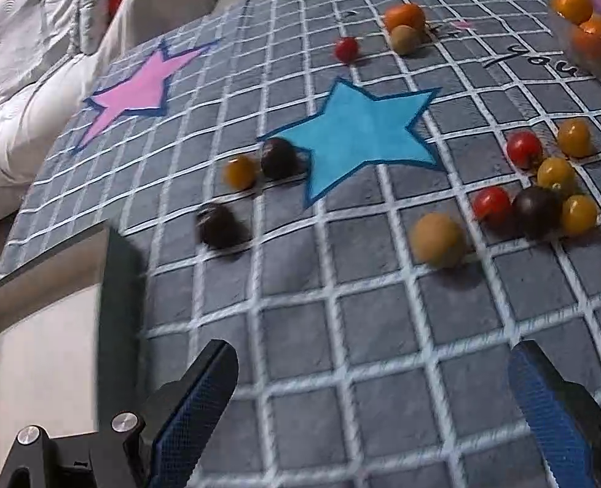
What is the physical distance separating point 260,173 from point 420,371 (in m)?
0.165

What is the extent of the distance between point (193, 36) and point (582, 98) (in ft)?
1.614

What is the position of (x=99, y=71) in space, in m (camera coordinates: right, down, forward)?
(-0.583, -0.464, 0.872)

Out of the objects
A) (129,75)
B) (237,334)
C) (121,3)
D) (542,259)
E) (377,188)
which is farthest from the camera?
(121,3)

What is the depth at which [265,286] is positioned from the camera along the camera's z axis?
199mm

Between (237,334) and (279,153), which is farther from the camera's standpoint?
(279,153)

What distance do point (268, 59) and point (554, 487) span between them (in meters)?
0.400

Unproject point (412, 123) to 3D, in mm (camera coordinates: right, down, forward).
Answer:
(73, -82, 237)

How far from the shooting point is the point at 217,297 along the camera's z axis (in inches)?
8.18

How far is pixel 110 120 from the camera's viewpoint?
401mm

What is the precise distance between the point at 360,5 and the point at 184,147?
266 millimetres

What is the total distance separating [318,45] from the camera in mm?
338

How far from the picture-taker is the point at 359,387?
15.8 cm

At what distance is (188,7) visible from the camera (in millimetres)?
758

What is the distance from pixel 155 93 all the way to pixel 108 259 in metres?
0.263

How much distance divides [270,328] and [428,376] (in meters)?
0.079

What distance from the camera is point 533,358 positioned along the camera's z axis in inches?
3.44

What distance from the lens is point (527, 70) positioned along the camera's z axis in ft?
0.774

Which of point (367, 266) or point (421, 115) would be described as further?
point (421, 115)

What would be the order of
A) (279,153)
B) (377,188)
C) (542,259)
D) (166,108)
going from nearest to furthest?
(542,259) < (377,188) < (279,153) < (166,108)

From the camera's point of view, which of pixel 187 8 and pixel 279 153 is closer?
pixel 279 153

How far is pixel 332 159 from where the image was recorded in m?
0.239

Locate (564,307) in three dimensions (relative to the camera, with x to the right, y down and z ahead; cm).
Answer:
(12.0, 3.0, 14.2)
